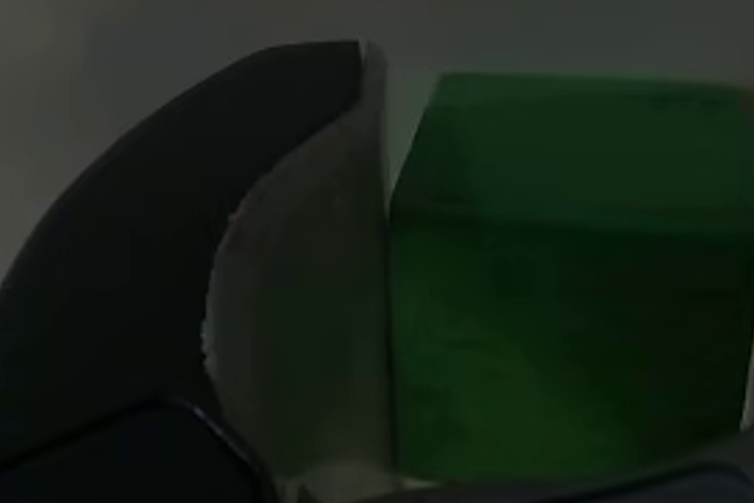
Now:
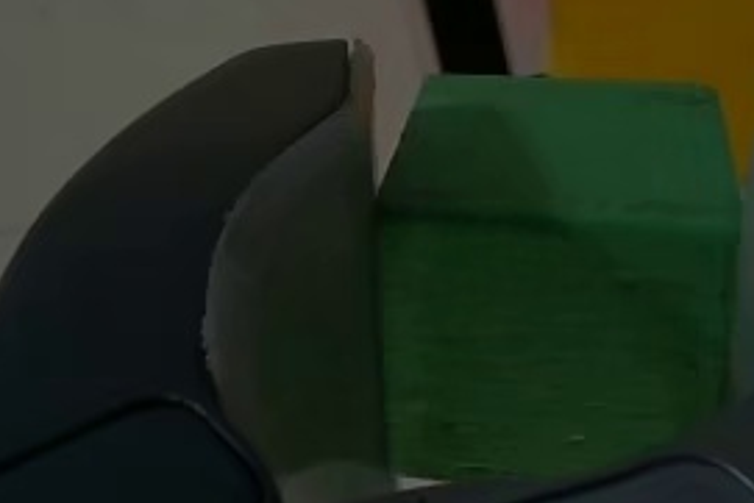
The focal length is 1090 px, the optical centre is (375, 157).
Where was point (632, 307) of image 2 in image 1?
moved
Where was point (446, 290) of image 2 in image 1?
moved
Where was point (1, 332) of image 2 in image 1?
on the gripper
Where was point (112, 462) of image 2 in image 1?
on the gripper
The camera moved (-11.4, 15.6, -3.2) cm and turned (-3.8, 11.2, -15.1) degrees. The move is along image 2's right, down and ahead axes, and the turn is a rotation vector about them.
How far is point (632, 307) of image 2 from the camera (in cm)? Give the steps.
Match in image 1: it moved, so can't triangulate
Estimated depth ~ 10.6 cm
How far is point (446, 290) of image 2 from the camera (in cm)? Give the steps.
Match in image 1: it moved, so can't triangulate
Estimated depth ~ 10.9 cm
